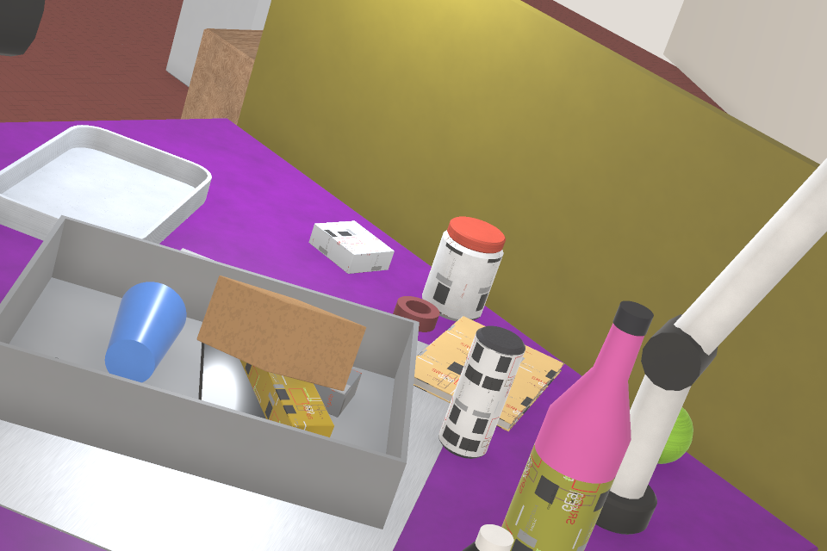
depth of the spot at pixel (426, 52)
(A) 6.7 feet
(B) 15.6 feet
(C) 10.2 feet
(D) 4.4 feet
A
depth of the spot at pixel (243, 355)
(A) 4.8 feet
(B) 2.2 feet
A
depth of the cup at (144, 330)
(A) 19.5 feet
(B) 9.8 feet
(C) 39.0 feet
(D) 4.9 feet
D
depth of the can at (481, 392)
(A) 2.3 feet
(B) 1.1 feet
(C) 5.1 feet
C
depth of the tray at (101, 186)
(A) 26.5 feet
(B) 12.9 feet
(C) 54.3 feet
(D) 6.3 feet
D
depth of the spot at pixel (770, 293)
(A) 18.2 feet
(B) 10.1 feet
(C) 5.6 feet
C
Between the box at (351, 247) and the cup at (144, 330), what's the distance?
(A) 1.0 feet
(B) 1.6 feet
B
